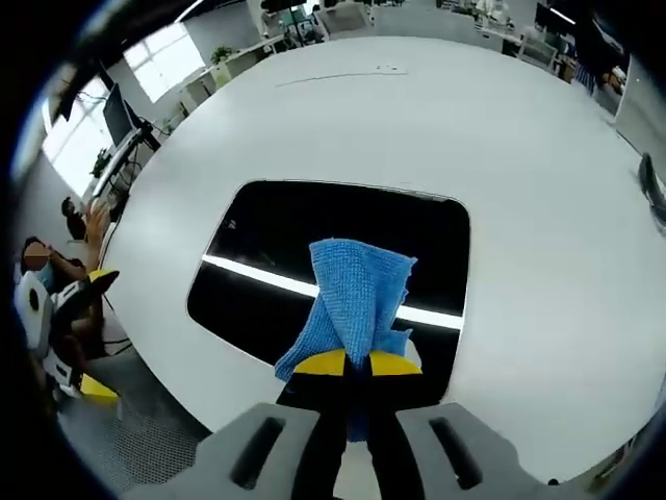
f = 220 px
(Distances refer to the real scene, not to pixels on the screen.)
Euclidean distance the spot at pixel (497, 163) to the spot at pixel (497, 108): 166 millimeters
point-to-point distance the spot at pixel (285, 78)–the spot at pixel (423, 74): 334 millimeters
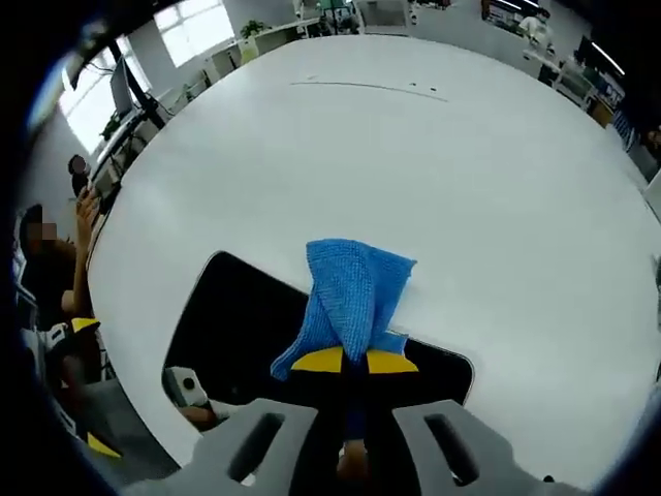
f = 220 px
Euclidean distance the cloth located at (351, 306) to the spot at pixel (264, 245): 105 millimeters
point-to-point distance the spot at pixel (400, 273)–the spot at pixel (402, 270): 2 millimeters
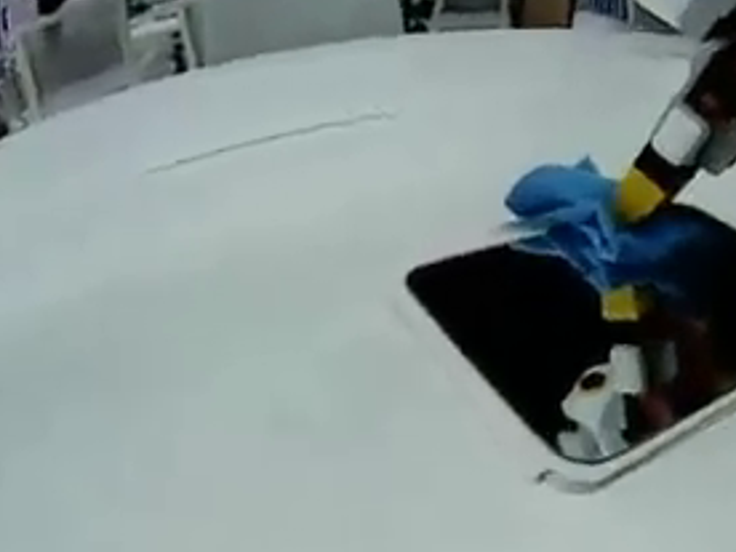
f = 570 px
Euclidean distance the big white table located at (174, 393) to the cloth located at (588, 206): 260 millimeters
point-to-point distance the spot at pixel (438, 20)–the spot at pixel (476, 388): 3284 millimeters
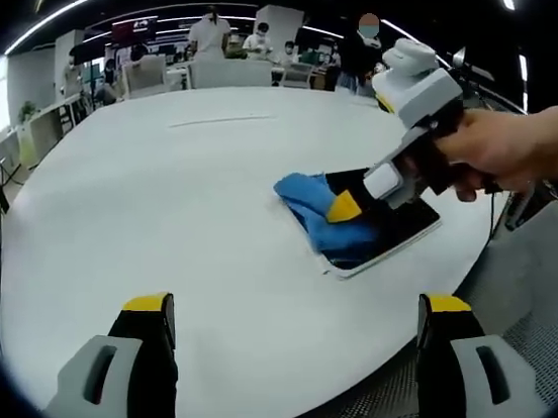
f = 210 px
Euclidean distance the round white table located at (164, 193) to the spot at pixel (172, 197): 21 millimeters
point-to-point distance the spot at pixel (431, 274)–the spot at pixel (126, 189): 462 millimeters
